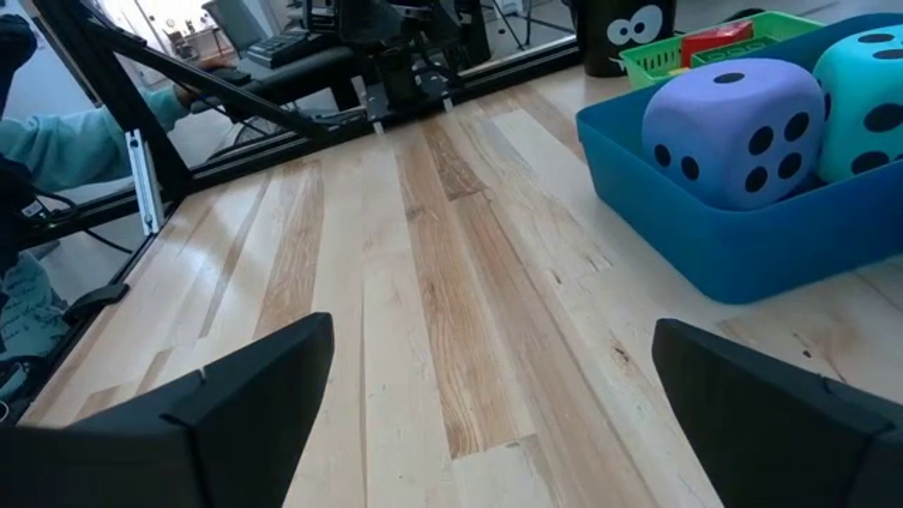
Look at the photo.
Let me know if the purple die at [735, 115] or the cyan dotted die at [857, 72] is nearer to the fingertips. The purple die
from the fingertips, is the small blue basket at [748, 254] under 10cm away
True or false? False
